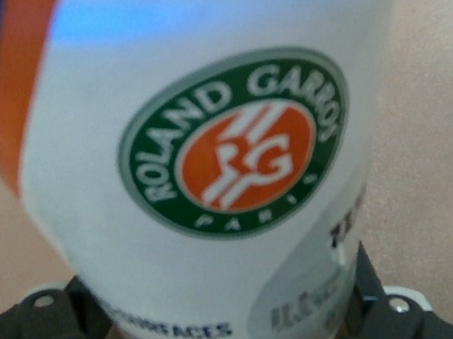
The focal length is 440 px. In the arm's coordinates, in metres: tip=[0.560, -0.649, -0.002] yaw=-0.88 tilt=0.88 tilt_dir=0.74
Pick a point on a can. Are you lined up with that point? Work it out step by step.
Can: pixel (226, 80)
Going straight down, the gripper lands at: (234, 272)
Offset right in the image ≈ 0.013 m
Offset up in the image ≈ -0.024 m (measured parallel to the ground, though from here the point appears above the landing spot)
Image right, in the arm's axes = (cos(yaw), sin(yaw)) = (cos(-0.88), sin(-0.88)) = (0.637, -0.771)
Image up, in the arm's axes = (-sin(yaw), cos(yaw)) = (0.771, 0.637)
Move = offset right * image right + offset up * image up = 0.013 * (0.637, -0.771) + (-0.024) * (0.771, 0.637) = (-0.010, -0.025) m
Goal = tip + move = (0.560, -0.649) + (-0.010, -0.025) = (0.550, -0.674) m
Distance to move = sqrt((-0.010)^2 + (-0.025)^2) = 0.027 m
Lined up (within 0.02 m)? 0.027 >= 0.02, so no
